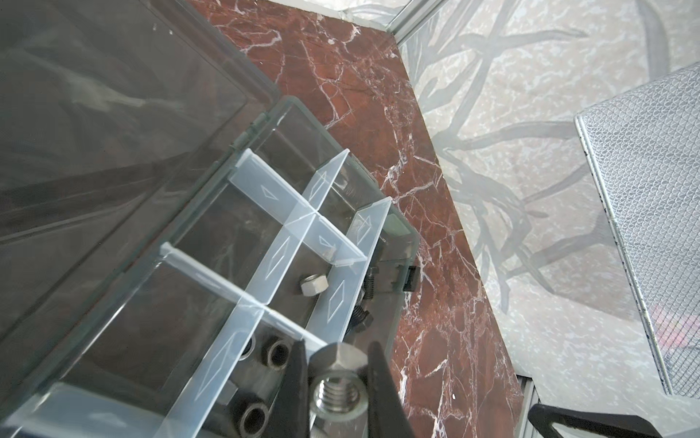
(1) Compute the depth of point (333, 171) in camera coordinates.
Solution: Roughly 21.7 cm.
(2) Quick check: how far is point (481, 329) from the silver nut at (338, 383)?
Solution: Roughly 45.3 cm.
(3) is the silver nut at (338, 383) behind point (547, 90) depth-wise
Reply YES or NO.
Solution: NO.
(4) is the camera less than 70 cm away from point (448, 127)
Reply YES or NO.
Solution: YES.
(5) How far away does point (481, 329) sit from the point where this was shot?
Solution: Roughly 43.5 cm.
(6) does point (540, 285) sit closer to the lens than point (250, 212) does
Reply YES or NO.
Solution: NO.
